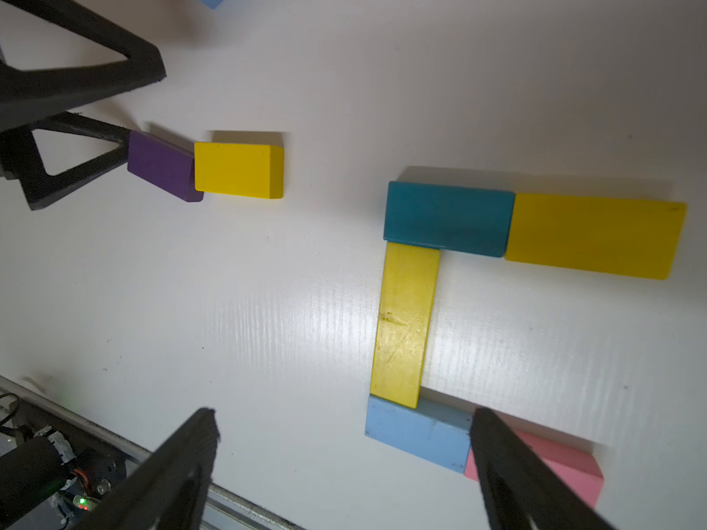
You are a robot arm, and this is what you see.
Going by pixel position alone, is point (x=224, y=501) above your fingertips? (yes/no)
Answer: No.
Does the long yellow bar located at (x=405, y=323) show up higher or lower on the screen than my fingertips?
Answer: The long yellow bar located at (x=405, y=323) is higher in the picture.
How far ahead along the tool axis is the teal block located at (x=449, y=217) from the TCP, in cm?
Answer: The teal block located at (x=449, y=217): 7.9cm.
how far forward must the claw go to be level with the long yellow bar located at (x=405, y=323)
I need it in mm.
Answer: Something like 75mm.
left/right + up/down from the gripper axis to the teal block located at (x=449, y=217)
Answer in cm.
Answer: It's 5.4cm to the right and 4.0cm up in the gripper's frame.
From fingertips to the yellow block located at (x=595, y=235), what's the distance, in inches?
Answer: About 5.2in.
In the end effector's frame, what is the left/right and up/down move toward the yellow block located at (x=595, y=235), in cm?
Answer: You'd move 11.0cm to the right and 4.0cm up.
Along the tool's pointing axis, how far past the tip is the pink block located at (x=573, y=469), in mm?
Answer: Something like 29mm.
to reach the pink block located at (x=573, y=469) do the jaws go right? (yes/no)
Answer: yes
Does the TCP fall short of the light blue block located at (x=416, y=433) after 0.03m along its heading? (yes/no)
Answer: yes
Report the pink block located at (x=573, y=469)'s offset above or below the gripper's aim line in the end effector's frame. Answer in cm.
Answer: Shift 6.7cm down.
